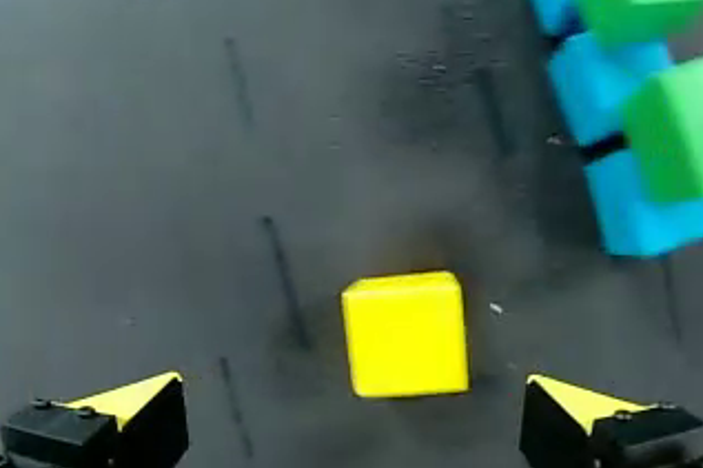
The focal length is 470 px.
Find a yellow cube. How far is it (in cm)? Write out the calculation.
Position in the image: (402, 331)
Edge pixels: (346, 341), (467, 330)
Apparent size = sqrt((467 - 346)^2 + (341 - 330)^2) = 121 px
Physical size ≈ 3.3 cm
Distance = focal length * physical size / apparent size = 470 * 3.3 / 121 = 12.8 cm
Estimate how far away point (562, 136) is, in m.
0.14
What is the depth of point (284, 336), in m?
0.16
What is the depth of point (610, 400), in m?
0.09
